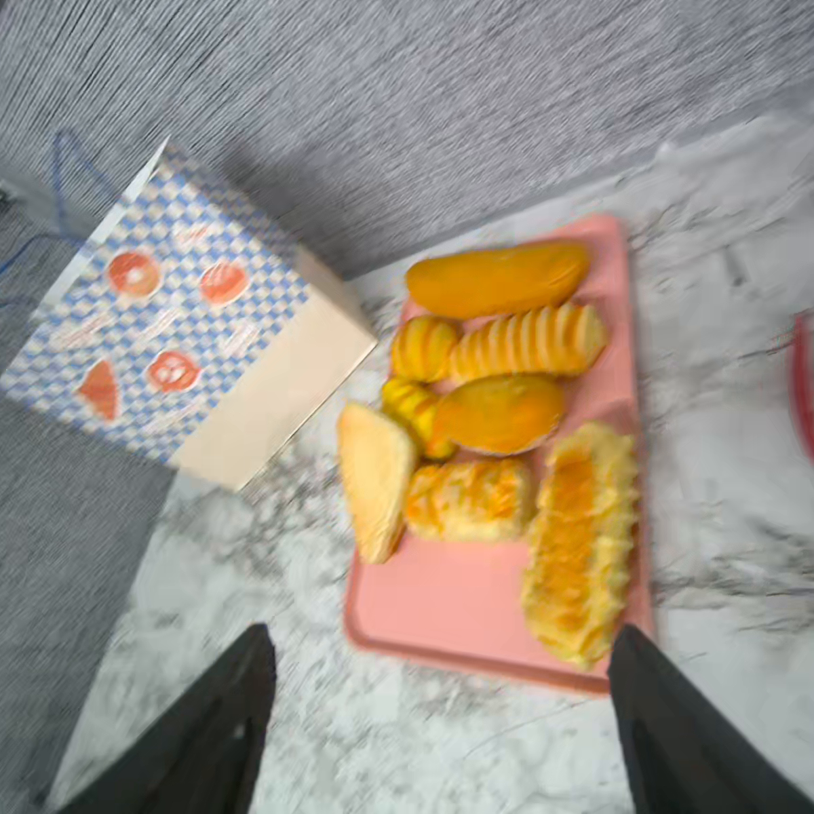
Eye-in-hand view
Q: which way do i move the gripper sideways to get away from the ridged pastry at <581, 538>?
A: left
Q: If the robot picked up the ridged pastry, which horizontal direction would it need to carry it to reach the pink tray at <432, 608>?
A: left
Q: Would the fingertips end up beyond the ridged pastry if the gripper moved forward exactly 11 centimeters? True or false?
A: false
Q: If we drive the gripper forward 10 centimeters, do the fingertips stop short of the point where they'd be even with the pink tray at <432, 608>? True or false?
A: true
